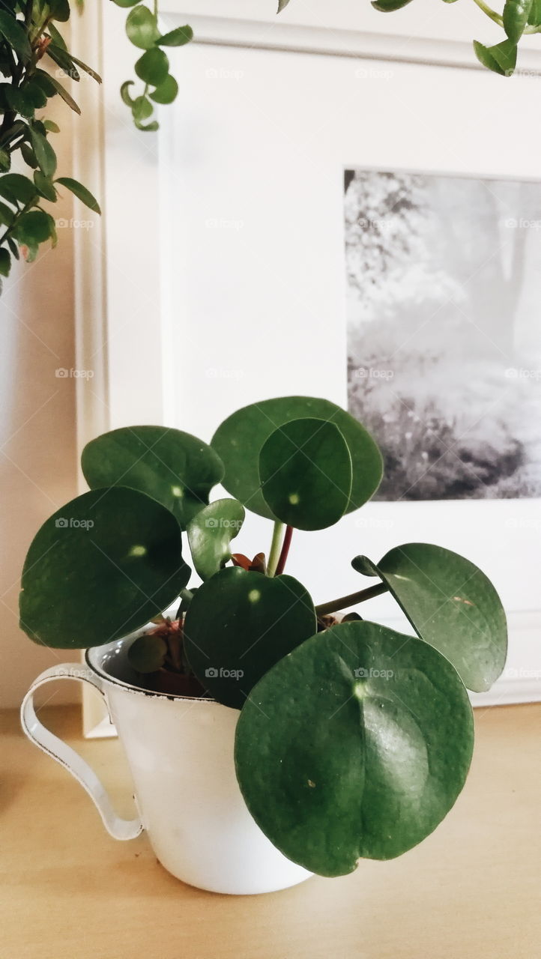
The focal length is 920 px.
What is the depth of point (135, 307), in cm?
46.3
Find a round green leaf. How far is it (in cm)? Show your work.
Position in the image: (354, 746)
Edge pixels: (279, 848), (428, 646)
Size in the image = √((428 - 279)² + (848 - 646)²) = 251 px
Real size ≈ 7.4 cm
Distance = focal length × real size / size in the image = 920 × 7.4 / 251 = 27.1 cm
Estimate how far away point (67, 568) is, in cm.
30.0
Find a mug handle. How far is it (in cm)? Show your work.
Position in the image: (69, 753)
Edge pixels: (40, 674), (117, 838)
Size in the image = √((117 - 40)² + (838 - 674)²) = 181 px
Real size ≈ 6.7 cm
Distance = focal length × real size / size in the image = 920 × 6.7 / 181 = 34.1 cm
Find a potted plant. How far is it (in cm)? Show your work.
Position in the image: (258, 649)
Edge pixels: (112, 431), (396, 852)
Size in the image = √((396 - 112)² + (852 - 431)²) = 508 px
Real size ≈ 16.7 cm
Distance = focal length × real size / size in the image = 920 × 16.7 / 508 = 30.2 cm
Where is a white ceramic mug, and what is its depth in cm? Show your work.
Position in the image: (174, 780)
Edge pixels: (70, 664), (271, 889)
Size in the image = √((271 - 70)² + (889 - 664)²) = 302 px
Real size ≈ 10.5 cm
Distance = focal length × real size / size in the image = 920 × 10.5 / 302 = 32.0 cm
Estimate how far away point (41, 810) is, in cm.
38.6
